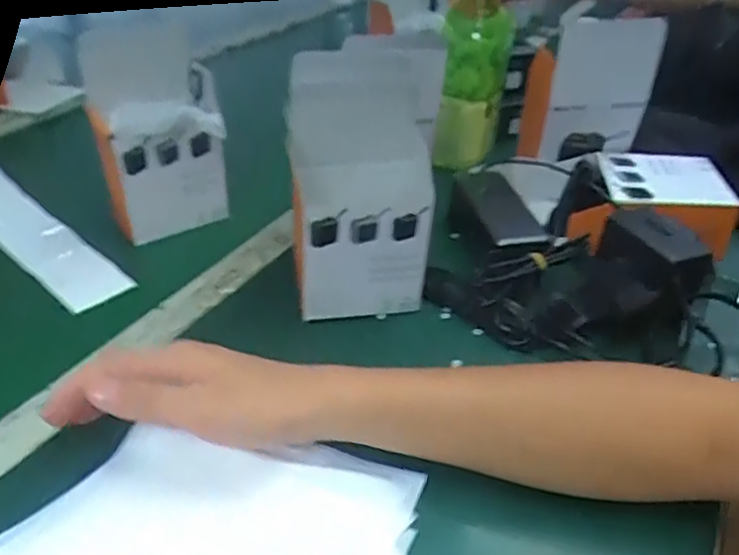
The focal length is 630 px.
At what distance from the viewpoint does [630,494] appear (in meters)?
0.376

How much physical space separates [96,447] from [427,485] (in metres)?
0.210

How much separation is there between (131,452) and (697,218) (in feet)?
1.688

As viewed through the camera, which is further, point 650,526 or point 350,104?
point 350,104

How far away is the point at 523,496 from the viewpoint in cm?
38.7

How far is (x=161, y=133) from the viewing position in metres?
0.554

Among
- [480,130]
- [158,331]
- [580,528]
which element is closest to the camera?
[580,528]

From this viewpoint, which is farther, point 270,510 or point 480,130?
point 480,130

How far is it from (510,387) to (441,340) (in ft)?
0.480

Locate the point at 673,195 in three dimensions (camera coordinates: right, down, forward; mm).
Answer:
(276, -74, 573)

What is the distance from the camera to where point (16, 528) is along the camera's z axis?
0.362 m

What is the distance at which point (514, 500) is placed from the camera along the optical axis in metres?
0.387

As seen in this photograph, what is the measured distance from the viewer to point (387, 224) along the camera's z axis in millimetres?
470

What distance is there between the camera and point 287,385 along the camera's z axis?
0.385m

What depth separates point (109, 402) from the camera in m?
0.353

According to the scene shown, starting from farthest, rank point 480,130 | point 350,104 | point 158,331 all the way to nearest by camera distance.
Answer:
point 480,130 > point 158,331 > point 350,104

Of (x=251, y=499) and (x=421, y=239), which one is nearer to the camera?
(x=251, y=499)

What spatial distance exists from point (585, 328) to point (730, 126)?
418 millimetres

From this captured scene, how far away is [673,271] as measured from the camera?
488 millimetres

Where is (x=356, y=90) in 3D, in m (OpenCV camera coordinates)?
(-0.009, -0.129, 0.435)

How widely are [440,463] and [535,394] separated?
7.6 centimetres

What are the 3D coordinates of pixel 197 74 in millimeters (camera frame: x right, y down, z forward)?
(-162, -191, 593)

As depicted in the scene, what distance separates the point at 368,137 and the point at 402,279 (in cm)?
11.8
